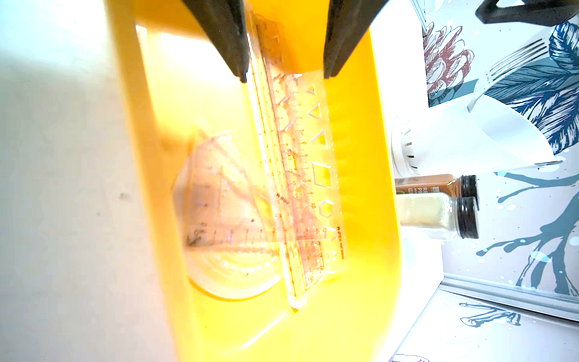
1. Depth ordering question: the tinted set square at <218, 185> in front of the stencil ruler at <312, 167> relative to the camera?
Yes
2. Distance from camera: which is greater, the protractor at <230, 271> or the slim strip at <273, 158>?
The slim strip
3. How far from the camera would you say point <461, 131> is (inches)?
11.0 inches
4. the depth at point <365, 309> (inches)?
5.6 inches
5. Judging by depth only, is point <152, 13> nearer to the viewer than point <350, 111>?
Yes
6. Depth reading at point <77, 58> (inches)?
3.5 inches
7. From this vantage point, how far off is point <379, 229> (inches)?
6.4 inches
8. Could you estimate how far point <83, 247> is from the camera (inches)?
3.4 inches
